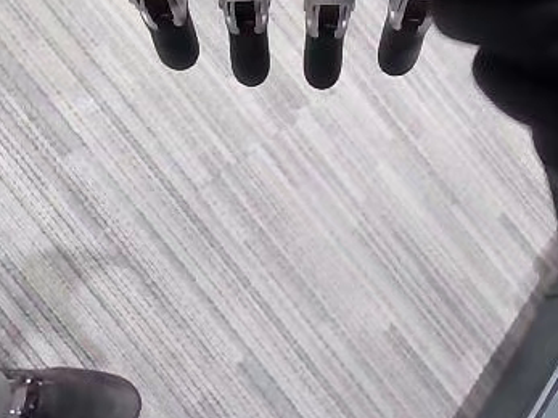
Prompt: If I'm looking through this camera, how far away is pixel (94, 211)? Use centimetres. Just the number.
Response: 56

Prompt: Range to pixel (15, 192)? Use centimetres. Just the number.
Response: 54

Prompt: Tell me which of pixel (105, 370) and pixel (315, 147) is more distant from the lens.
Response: pixel (315, 147)

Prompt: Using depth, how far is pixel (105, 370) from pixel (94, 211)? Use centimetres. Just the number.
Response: 17

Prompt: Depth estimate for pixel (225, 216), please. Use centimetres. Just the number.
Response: 61

